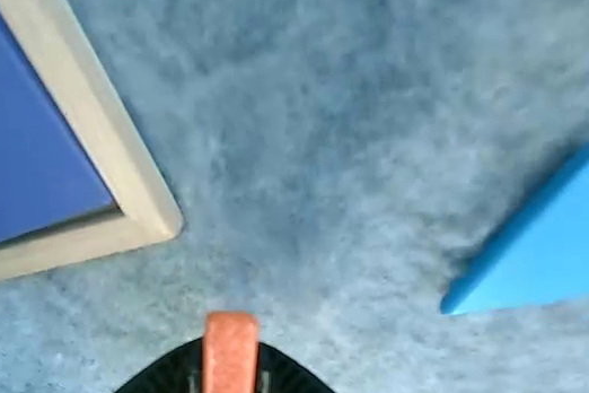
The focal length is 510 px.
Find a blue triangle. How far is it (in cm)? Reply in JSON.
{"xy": [545, 259], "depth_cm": 11.1}
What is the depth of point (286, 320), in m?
0.15
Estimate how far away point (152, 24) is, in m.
0.11
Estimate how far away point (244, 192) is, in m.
0.13
